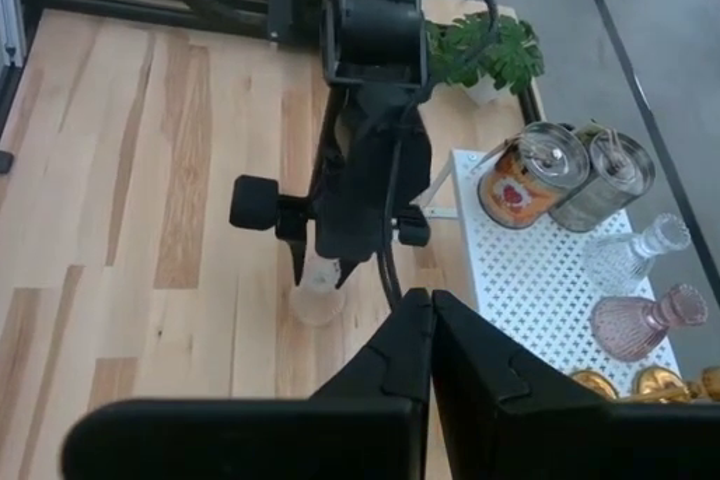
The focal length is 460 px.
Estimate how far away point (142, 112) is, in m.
0.606
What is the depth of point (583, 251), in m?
0.509
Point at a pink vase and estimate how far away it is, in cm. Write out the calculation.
Pixel: (633, 319)
Endpoints: (594, 334), (707, 313)
Size in pixels = √((707 - 594)² + (334 - 313)²) = 115 px
True size ≈ 10.2 cm
Distance = focal length × true size / size in pixels = 460 × 10.2 / 115 = 40.8 cm
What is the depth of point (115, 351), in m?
0.468
